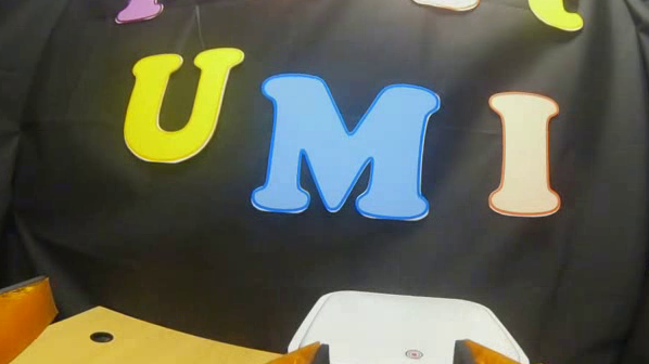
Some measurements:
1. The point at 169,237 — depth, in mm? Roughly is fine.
676
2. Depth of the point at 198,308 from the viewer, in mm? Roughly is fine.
666
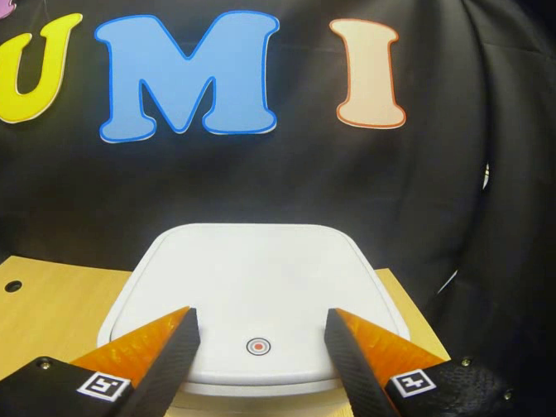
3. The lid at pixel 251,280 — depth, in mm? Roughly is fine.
212
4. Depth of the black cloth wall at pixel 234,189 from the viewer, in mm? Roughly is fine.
504
